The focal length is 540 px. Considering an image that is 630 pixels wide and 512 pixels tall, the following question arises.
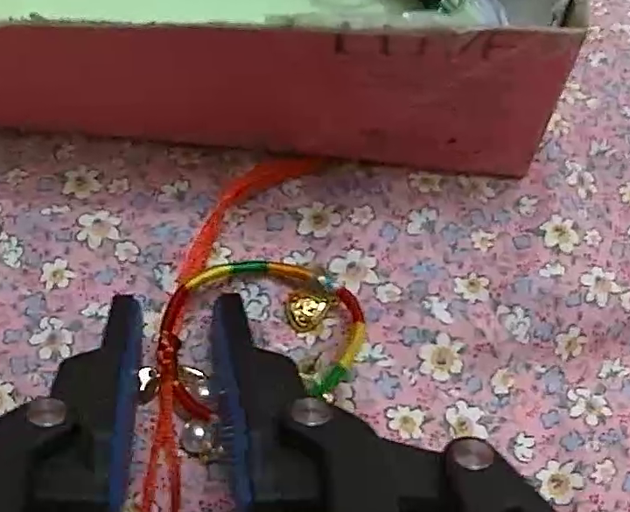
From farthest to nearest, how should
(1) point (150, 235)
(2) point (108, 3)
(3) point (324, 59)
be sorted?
1. (2) point (108, 3)
2. (1) point (150, 235)
3. (3) point (324, 59)

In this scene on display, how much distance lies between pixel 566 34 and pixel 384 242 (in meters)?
0.066

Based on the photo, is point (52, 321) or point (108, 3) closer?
point (52, 321)

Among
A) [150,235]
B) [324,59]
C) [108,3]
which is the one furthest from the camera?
[108,3]

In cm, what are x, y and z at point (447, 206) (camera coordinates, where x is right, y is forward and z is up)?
(3.6, 14.0, 1.2)

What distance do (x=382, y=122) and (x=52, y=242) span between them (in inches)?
3.57

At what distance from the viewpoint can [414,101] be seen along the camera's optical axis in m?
0.120

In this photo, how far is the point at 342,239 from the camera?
13.4cm

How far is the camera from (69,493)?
6.2 cm

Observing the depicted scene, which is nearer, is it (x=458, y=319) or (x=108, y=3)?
(x=458, y=319)

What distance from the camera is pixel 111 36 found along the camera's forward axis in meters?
0.102

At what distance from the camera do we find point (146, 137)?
0.138 m

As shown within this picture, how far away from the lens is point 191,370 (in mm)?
117

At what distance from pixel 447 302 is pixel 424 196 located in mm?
30

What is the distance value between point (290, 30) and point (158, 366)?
3.07 inches

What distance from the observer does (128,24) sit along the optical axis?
0.326ft

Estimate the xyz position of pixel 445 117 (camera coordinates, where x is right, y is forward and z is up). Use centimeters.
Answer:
(3.3, 12.4, 3.2)

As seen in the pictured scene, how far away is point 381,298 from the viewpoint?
12.8 centimetres

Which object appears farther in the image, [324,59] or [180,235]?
[180,235]

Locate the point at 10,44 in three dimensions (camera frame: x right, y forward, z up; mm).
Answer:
(-69, 103, 49)

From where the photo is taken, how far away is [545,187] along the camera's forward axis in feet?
0.465

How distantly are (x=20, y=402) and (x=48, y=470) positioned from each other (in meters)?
0.056
